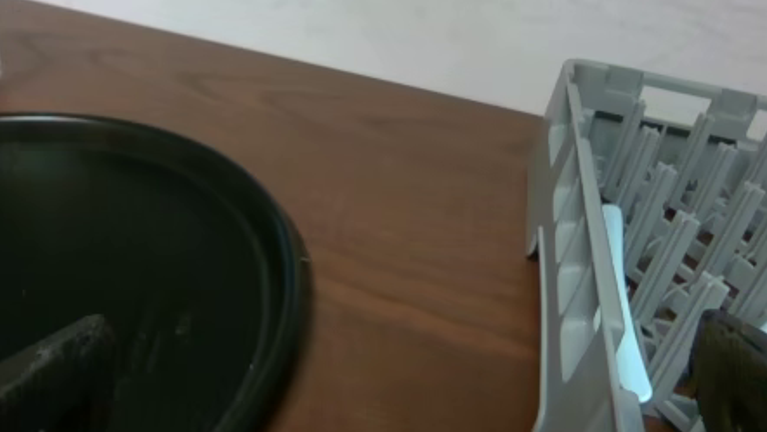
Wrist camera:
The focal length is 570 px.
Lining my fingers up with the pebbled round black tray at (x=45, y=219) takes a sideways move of 22.8 centimetres to the left.
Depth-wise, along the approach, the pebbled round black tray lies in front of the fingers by 23.1 centimetres.
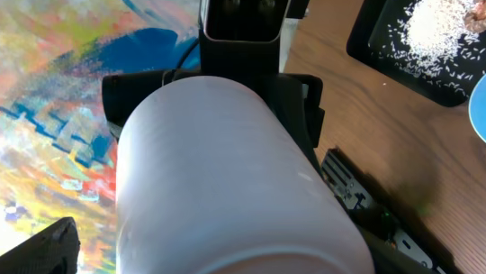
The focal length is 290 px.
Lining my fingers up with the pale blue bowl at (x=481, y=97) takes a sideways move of 32.6 centimetres to the right.
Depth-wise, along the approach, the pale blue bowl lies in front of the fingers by 25.6 centimetres.
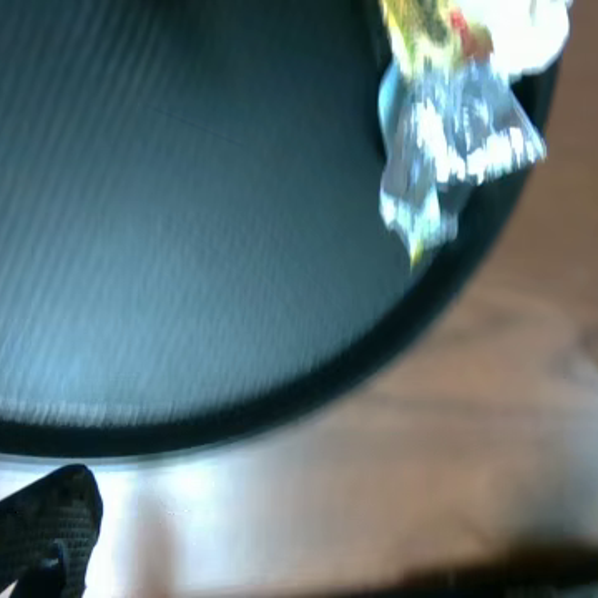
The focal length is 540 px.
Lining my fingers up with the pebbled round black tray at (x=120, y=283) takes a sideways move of 10.0 centimetres to the left.
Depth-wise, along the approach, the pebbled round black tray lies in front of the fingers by 13.9 centimetres.
